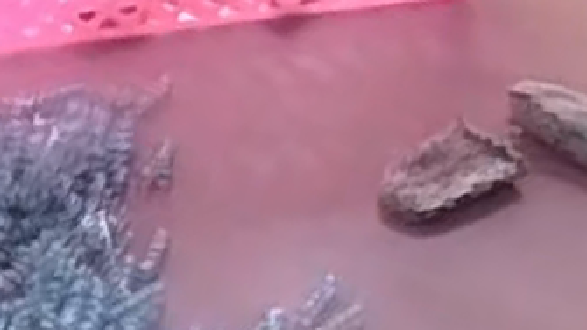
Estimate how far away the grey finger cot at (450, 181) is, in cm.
41.1
